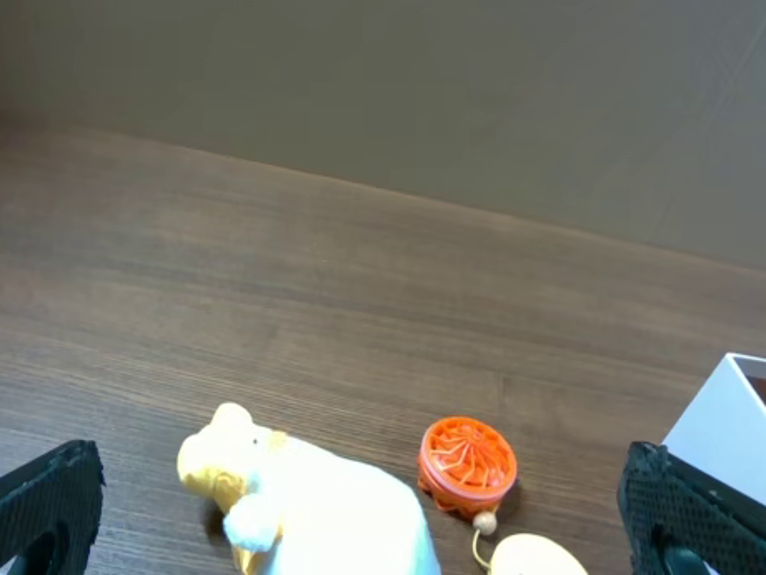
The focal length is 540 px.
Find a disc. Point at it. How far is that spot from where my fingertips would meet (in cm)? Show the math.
Where the fingertips would meet: at (359, 467), depth ≈ 9.5 cm
Disc: at (463, 460), depth ≈ 28.7 cm
Ahead = object depth - fingertip depth = 28.7 - 9.5 = 19.2 cm
Right of the fingertips ≈ 5.3 cm
Down from the fingertips ≈ 6.4 cm
Straight-line distance = √(ahead² + right² + down²) = √(19.2² + 5.3² + 6.4²) = 20.9 cm
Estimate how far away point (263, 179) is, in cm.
59.6
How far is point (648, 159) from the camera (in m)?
0.57
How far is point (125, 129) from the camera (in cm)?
63.4
